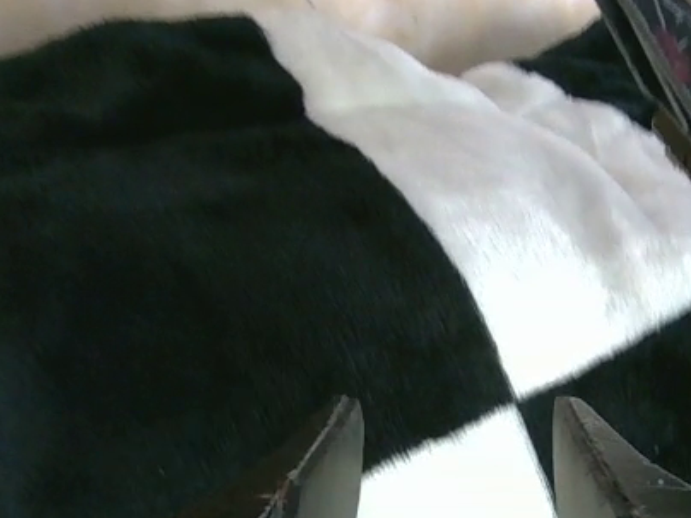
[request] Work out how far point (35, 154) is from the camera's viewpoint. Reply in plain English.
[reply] I'd estimate 0.196 m.
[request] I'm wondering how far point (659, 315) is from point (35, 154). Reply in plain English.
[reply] They're about 0.184 m apart.
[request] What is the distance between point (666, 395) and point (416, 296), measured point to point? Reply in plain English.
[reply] Straight line: 0.091 m.
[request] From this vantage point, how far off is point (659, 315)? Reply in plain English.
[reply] Its depth is about 0.227 m.
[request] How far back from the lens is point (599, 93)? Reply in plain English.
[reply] Roughly 0.314 m.
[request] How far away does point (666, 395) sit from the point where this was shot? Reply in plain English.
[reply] Its depth is about 0.218 m.
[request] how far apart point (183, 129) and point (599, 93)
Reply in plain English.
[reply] The distance is about 0.188 m.
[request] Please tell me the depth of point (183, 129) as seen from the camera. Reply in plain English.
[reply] It's 0.212 m away.
